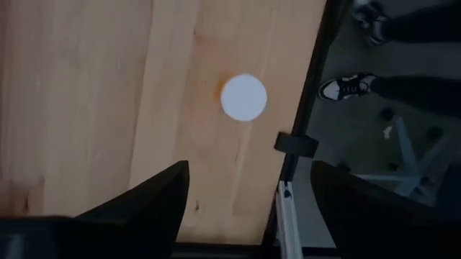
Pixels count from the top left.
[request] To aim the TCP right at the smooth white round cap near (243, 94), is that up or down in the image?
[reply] Looks like up.
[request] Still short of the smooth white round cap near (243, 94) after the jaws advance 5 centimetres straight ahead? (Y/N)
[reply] Y
